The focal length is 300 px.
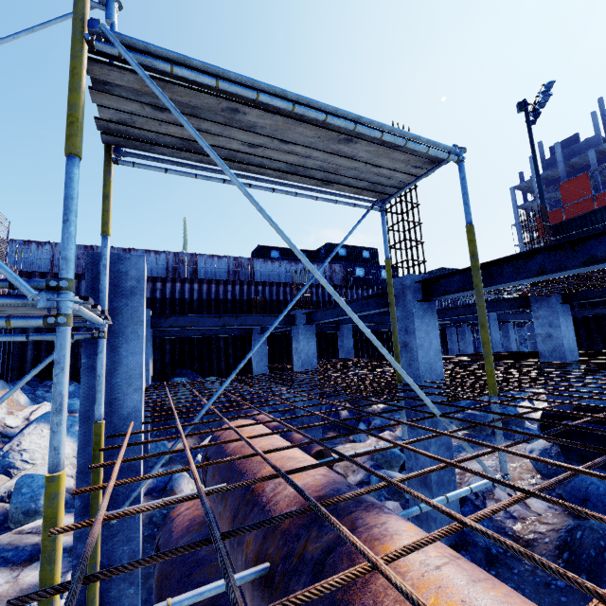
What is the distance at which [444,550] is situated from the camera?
1.78 meters

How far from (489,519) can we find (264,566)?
5.33m

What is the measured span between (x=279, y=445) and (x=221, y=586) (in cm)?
178

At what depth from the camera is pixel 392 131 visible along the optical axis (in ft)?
11.2

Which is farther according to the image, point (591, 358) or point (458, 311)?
point (458, 311)

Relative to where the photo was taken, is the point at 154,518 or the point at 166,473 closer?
the point at 166,473

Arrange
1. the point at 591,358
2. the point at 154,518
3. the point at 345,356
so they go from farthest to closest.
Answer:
1. the point at 345,356
2. the point at 591,358
3. the point at 154,518

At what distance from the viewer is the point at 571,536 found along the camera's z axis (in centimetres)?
449

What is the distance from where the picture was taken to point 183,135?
3387 millimetres

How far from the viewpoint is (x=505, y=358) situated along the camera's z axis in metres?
9.84

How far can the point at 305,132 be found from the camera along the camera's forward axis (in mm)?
3396

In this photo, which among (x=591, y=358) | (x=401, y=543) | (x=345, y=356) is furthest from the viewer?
(x=345, y=356)

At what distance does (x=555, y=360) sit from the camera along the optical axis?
781 cm

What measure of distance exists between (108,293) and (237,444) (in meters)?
2.52

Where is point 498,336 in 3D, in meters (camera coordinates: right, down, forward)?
(9.37, 1.61, 14.52)

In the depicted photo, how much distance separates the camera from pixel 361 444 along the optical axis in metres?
10.2

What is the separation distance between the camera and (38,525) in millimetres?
5395

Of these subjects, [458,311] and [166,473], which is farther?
[458,311]

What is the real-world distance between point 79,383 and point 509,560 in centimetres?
1767

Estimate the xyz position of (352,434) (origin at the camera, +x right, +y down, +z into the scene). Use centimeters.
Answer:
(44, 116, 267)

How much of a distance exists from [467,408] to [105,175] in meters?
4.71

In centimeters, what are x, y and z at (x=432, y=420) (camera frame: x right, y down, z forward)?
(230, 210, 539)

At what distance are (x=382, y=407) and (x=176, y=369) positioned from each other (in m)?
11.2
